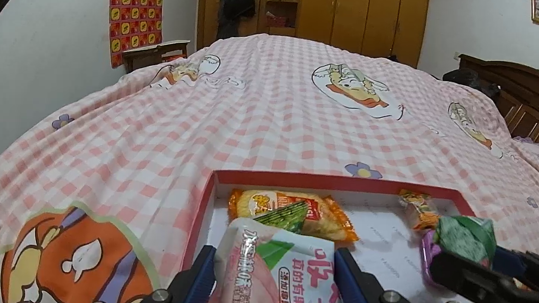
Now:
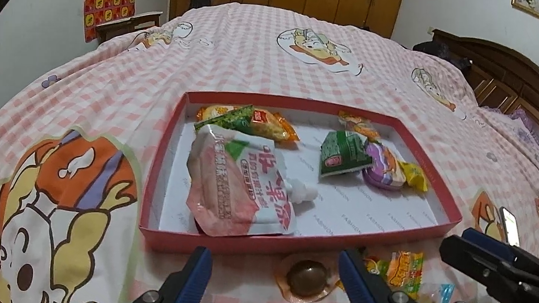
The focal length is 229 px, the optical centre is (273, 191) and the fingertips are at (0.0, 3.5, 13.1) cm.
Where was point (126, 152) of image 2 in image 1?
[141, 254]
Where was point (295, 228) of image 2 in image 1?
out of view
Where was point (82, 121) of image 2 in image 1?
[88, 194]
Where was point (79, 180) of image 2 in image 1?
[85, 287]
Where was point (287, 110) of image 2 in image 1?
[341, 192]
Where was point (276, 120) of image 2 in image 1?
[330, 213]
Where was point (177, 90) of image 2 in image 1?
[203, 157]
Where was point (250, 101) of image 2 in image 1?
[296, 184]
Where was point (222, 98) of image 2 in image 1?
[260, 178]
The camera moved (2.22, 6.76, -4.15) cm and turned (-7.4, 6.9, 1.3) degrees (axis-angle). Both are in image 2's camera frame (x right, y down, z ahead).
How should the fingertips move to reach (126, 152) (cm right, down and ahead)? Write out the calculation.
In image 1: (141, 254)
Lens distortion: too large to triangulate
Estimated depth ~ 17.9 cm
Right of the camera ~ -13.7 cm
Down from the camera ~ -3.7 cm
Offset = (right, down, depth) - fingertips = (-13.7, -3.7, 17.9) - (0.0, 3.5, 13.1) = (-13.7, -7.2, 4.8) cm
If I closed now, would that point be between the fingertips? no
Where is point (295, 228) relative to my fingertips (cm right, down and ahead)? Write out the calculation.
In image 1: out of view, so can't triangulate
Estimated depth ~ 16.6 cm
Right of the camera = (x - centre x) * depth / focal length = (295 - 273) * 16.6 / 229 = 1.6 cm
Down from the camera = (y - centre y) * depth / focal length = (228 - 191) * 16.6 / 229 = 2.7 cm
Offset = (right, down, depth) - fingertips = (1.6, 2.7, 16.6) - (0.0, 3.5, 13.1) = (1.6, -0.8, 3.5) cm
If I closed now, would that point be between the fingertips? no
